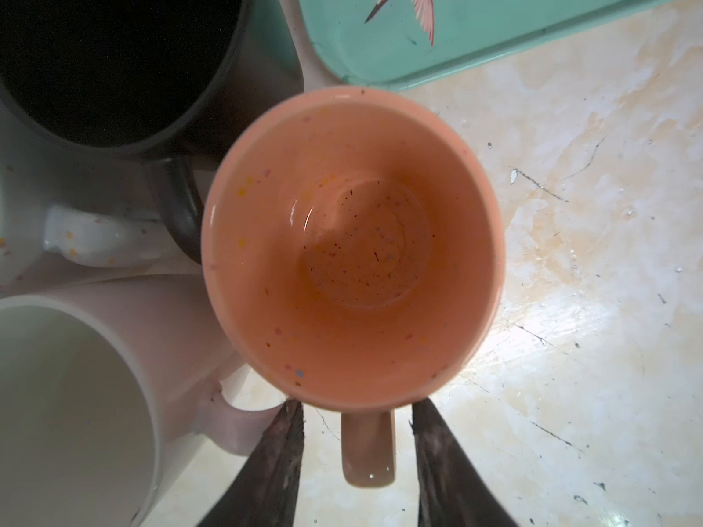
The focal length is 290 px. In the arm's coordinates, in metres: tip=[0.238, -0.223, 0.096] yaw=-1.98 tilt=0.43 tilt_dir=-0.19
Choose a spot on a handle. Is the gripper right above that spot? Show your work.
Handle: pixel (367, 431)
Going straight down, the gripper lands at: (353, 419)
Offset right in the image ≈ 0.005 m
Offset up in the image ≈ -0.004 m
Image right, in the arm's axes = (cos(yaw), sin(yaw)) = (cos(-1.98), sin(-1.98)) = (-0.398, -0.917)
Image up, in the arm's axes = (-sin(yaw), cos(yaw)) = (0.917, -0.398)
Move = offset right × image right + offset up × image up = 0.005 × (-0.398, -0.917) + (-0.004) × (0.917, -0.398) = (-0.006, -0.003) m
Goal = tip + move = (0.238, -0.223) + (-0.006, -0.003) = (0.232, -0.226) m
Length of the move = √((-0.006)² + (-0.003)²) = 0.007 m
Lined up (within 0.02 m)? 0.007 < 0.02, so yes
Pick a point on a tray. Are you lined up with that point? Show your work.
Tray: pixel (370, 41)
Going straight down, the gripper lands at: (353, 419)
Offset right in the image ≈ 0.002 m
Offset up in the image ≈ 0.159 m
Image right, in the arm's axes = (cos(yaw), sin(yaw)) = (cos(-1.98), sin(-1.98)) = (-0.398, -0.917)
Image up, in the arm's axes = (-sin(yaw), cos(yaw)) = (0.917, -0.398)
Move = offset right × image right + offset up × image up = 0.002 × (-0.398, -0.917) + 0.159 × (0.917, -0.398) = (0.145, -0.065) m
Goal = tip + move = (0.238, -0.223) + (0.145, -0.065) = (0.383, -0.288) m
Length of the move = √(0.145² + (-0.065)²) = 0.159 m
Lined up (within 0.02 m)? 0.159 ≥ 0.02, so no
